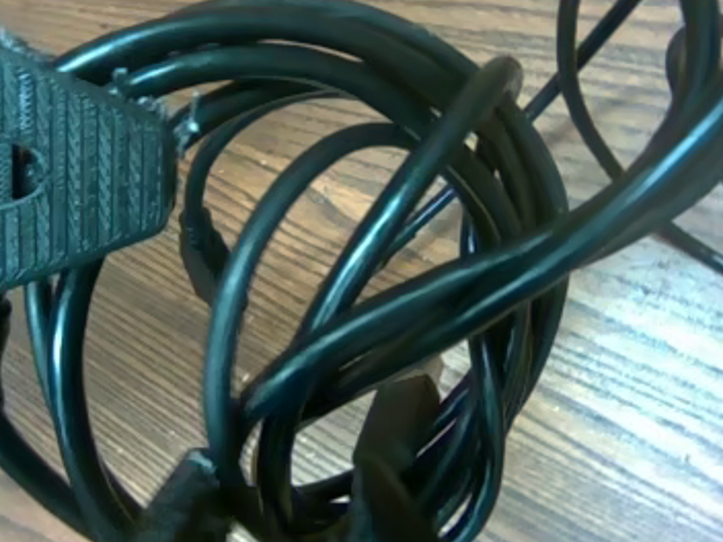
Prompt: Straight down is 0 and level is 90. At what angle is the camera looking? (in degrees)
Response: 19

